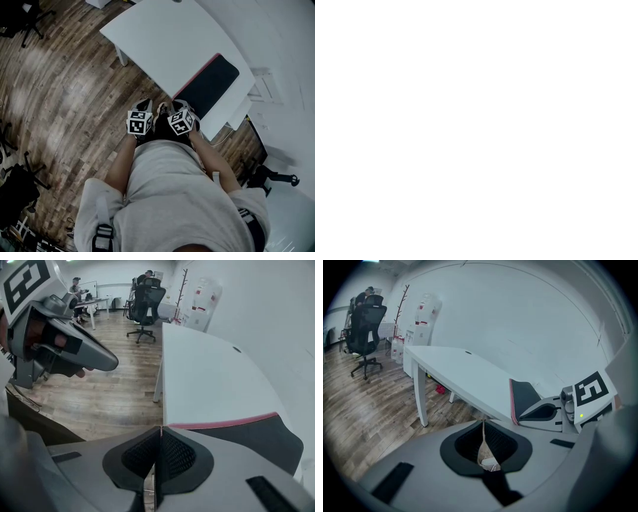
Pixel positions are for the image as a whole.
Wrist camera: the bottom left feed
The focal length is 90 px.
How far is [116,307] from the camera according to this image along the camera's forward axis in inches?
136.94

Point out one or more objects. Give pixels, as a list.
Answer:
- mat [254, 439]

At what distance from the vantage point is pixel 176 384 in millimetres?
180

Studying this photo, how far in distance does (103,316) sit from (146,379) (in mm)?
4119

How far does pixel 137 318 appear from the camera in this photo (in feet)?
4.67

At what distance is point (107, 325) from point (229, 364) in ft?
10.63

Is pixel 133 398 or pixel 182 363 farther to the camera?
pixel 133 398

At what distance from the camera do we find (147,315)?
4.370ft

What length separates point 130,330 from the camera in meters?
2.11

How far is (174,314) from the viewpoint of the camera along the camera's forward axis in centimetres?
190.7

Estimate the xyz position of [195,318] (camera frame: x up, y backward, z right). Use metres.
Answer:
(0.882, -0.931, 0.490)

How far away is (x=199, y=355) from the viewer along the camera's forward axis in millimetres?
272

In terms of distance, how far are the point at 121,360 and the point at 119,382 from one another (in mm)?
450

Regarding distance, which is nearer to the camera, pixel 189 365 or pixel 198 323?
pixel 189 365

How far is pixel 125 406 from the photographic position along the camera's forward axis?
910 mm

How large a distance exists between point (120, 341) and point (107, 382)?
43.37 inches

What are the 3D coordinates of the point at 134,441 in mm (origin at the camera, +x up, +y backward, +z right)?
(-50, -75, -22)

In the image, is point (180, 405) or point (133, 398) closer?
point (180, 405)
